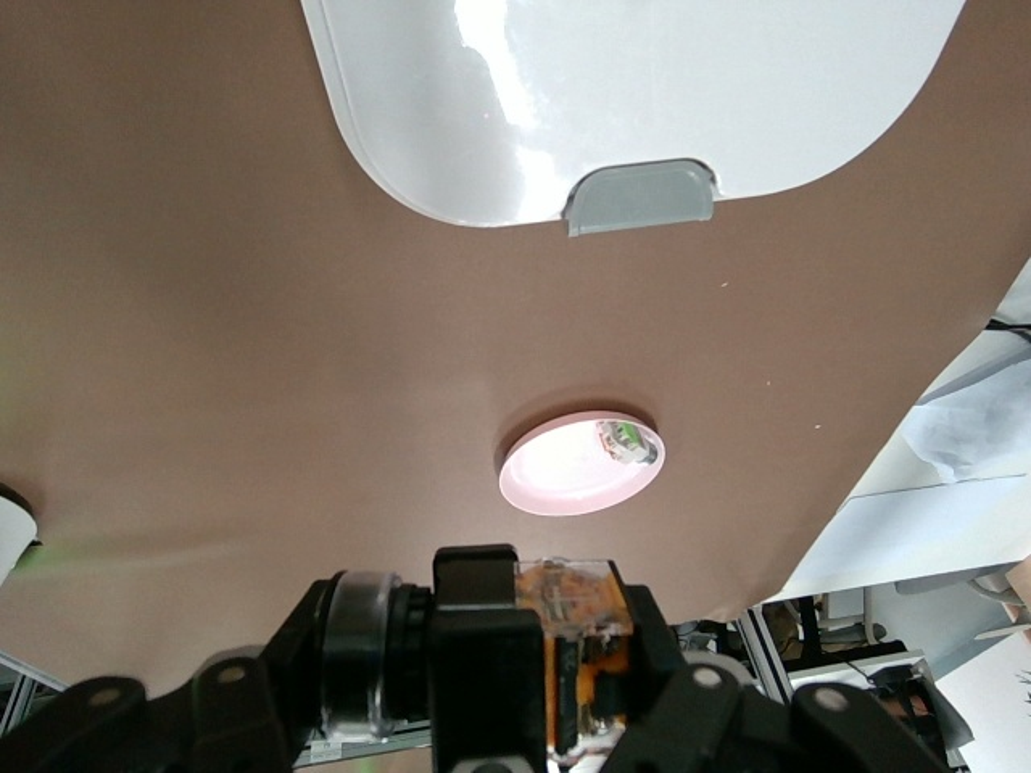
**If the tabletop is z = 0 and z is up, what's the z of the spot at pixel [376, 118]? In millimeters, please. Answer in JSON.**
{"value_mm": 149}

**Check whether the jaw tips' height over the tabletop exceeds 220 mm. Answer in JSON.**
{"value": true}

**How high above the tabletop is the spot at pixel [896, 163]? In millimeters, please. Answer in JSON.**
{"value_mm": 0}

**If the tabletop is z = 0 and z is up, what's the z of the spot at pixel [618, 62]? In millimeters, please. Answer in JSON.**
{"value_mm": 152}

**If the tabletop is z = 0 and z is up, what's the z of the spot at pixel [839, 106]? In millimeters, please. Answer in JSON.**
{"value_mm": 152}

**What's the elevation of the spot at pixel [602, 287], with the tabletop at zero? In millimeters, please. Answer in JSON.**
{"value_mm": 0}

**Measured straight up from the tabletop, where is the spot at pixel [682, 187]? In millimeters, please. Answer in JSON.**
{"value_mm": 155}

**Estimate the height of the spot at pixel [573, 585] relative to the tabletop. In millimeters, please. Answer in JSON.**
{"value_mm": 320}

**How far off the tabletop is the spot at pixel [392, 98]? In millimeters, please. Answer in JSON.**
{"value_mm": 150}

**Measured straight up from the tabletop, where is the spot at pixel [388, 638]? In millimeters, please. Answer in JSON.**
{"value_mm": 328}

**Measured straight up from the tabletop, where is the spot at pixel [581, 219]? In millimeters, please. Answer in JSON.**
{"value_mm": 155}

